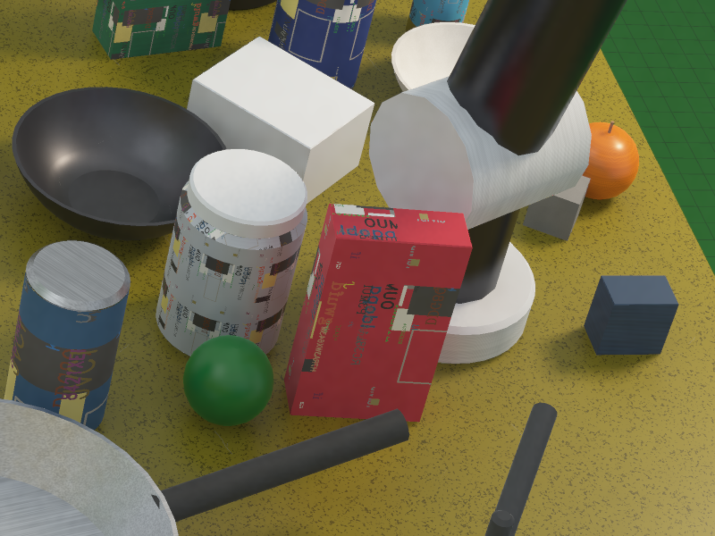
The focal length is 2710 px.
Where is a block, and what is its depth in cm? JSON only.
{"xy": [631, 314], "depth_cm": 191.6}
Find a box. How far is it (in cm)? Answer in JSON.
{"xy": [376, 311], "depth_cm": 176.9}
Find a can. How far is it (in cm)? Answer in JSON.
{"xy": [69, 330], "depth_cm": 169.0}
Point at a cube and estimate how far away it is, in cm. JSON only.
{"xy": [558, 211], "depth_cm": 201.7}
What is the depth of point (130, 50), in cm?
208.9
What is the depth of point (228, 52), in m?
2.126
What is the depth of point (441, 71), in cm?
215.3
